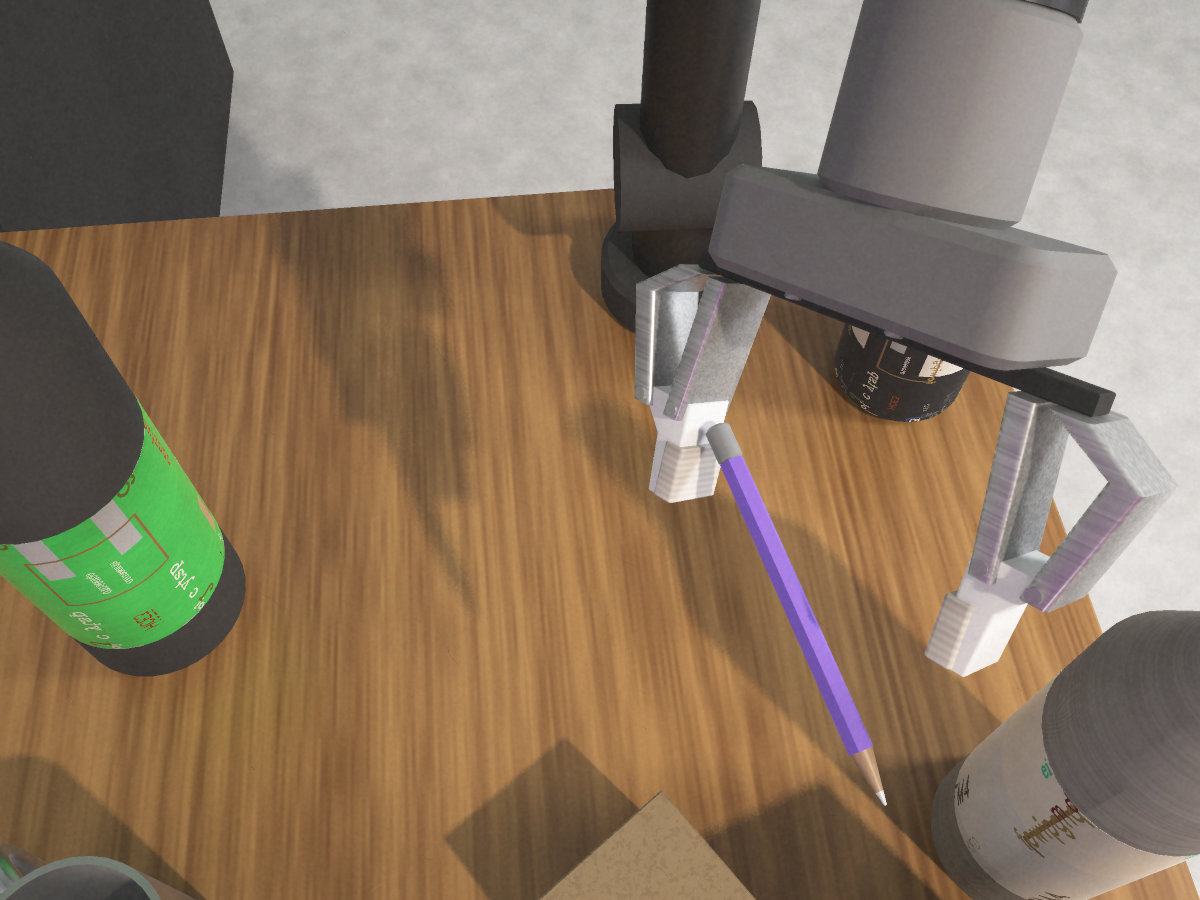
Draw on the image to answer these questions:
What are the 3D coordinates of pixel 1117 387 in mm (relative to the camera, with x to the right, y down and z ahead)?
(734, -89, 1533)

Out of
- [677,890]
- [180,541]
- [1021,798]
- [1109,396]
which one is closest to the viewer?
[1109,396]

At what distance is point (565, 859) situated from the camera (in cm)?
51.2

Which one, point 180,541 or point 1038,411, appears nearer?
point 1038,411

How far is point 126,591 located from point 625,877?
250mm

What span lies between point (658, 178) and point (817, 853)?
34.7 cm

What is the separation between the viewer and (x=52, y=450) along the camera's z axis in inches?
15.45

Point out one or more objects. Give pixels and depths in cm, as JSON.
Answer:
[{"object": "pencil", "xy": [795, 604], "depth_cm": 33.3}]

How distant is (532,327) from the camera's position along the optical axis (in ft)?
2.210

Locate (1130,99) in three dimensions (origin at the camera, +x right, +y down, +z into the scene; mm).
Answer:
(902, -596, 1837)

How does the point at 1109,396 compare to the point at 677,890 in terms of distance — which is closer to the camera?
the point at 1109,396

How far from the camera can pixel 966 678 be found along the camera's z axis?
560 millimetres

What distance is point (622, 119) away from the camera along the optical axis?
22.52 inches

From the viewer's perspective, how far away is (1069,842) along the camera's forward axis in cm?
39.9

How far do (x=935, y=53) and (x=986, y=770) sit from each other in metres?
0.308

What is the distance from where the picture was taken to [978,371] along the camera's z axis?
281 mm

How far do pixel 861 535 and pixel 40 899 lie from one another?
0.426m

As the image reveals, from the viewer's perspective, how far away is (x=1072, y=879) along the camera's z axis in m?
0.424
